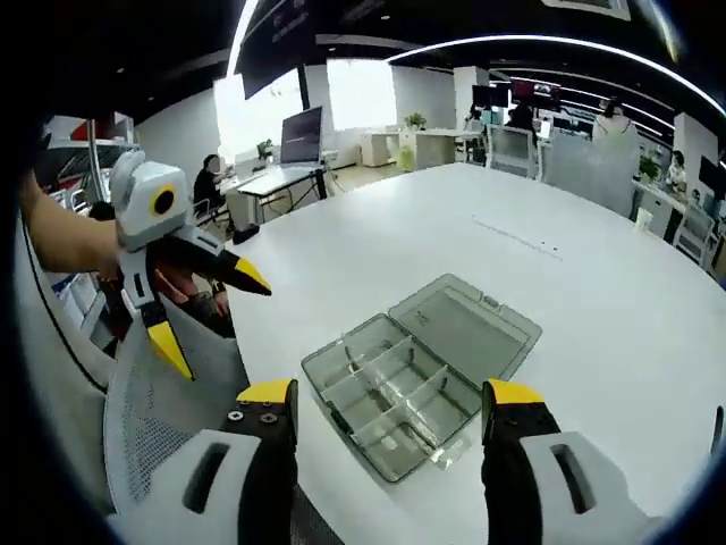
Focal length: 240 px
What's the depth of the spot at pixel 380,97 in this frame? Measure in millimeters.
About 3986 mm.
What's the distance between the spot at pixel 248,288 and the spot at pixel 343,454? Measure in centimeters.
It's about 19.4 cm.
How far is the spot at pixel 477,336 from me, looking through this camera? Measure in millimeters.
Approximately 277 mm.
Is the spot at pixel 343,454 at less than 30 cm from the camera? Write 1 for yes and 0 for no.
1
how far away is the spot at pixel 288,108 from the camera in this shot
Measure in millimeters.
Its depth is about 3197 mm.
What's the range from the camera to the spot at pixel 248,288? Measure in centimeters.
That's 21.5 cm.
